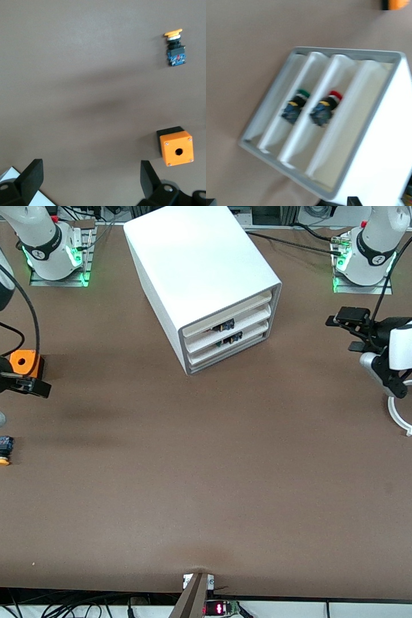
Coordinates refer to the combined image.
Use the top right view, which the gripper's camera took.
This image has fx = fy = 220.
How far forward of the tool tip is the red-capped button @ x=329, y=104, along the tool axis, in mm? Roughly 293 millimetres.
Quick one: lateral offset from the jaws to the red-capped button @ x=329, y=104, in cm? About 7.5 centimetres to the right.
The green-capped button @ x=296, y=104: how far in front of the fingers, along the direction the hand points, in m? Looks like 0.324 metres.
